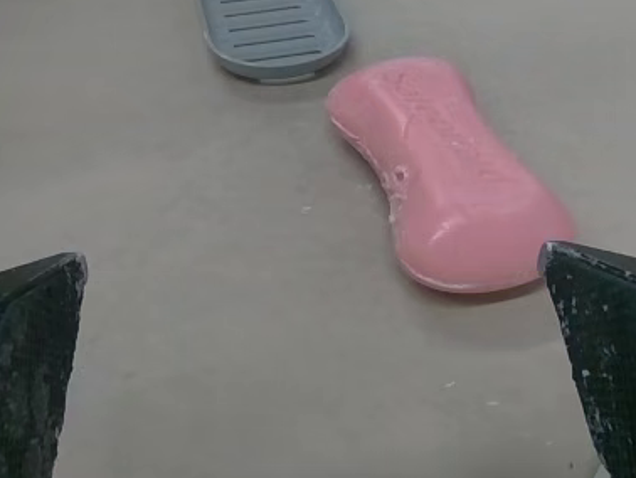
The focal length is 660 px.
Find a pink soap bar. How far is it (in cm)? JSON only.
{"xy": [471, 219], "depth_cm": 15.8}
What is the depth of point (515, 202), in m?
0.159
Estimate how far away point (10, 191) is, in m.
0.206
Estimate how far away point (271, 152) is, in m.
0.211
